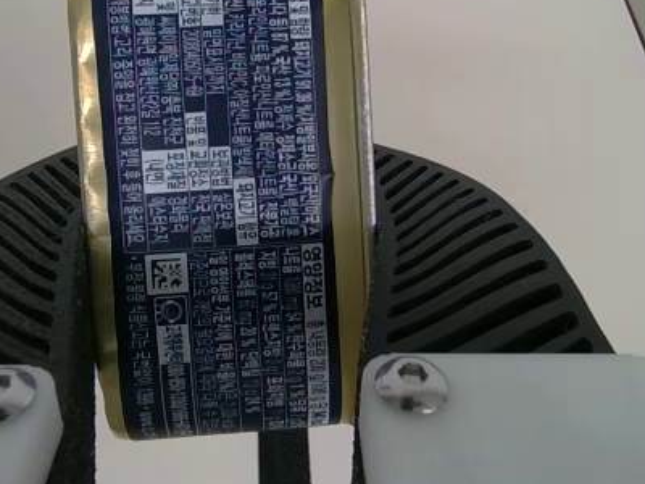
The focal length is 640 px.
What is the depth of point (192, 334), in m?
0.099
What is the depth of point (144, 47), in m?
0.095
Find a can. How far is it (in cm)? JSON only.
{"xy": [221, 66], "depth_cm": 9.6}
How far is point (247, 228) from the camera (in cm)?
9.7
